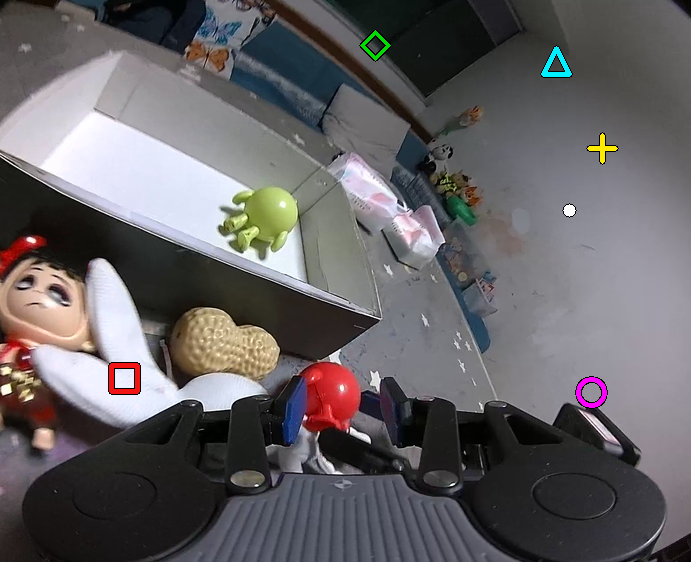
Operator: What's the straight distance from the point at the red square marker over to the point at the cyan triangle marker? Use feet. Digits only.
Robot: 11.1
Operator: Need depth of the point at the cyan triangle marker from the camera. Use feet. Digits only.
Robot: 6.5
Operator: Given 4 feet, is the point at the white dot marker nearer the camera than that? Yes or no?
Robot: No.
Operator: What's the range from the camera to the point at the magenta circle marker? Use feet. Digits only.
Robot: 4.9
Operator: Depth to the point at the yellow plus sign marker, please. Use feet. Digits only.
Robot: 5.5
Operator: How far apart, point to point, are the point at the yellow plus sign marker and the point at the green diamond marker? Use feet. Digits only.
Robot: 6.3
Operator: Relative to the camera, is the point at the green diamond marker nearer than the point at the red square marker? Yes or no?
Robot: No.
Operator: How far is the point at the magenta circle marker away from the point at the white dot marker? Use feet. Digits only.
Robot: 3.9
